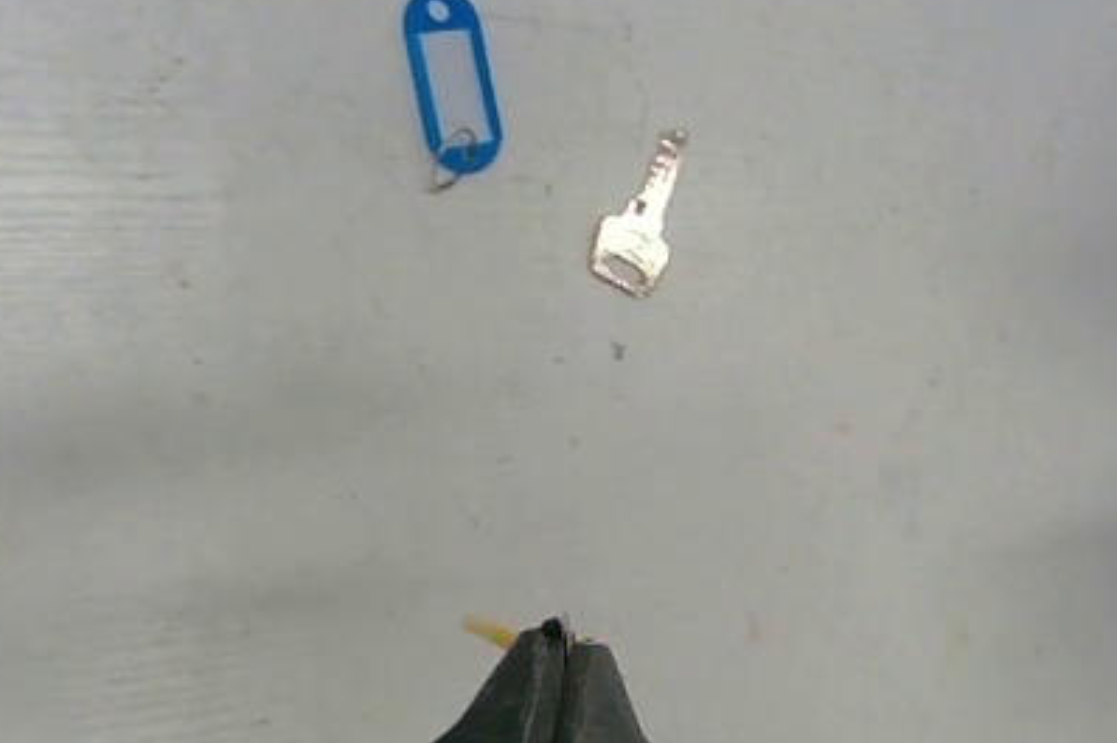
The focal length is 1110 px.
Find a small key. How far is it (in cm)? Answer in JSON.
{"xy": [630, 253], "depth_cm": 33.5}
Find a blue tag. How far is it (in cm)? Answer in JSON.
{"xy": [456, 93], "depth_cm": 30.2}
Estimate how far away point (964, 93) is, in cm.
38.7
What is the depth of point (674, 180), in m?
0.338
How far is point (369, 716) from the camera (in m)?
0.319
